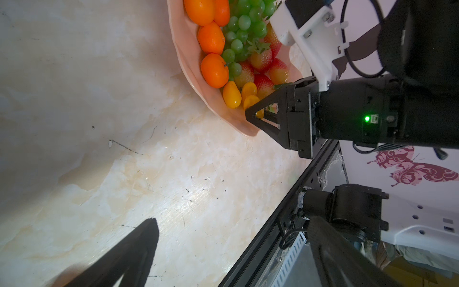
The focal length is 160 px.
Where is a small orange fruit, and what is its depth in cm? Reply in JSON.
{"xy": [211, 38], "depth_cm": 21.5}
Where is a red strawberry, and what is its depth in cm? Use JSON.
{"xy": [278, 70], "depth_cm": 26.7}
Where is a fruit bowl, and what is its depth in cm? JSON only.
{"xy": [184, 29], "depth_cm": 19.2}
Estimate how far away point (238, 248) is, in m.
0.27
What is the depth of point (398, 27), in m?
0.10
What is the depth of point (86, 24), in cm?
16.1
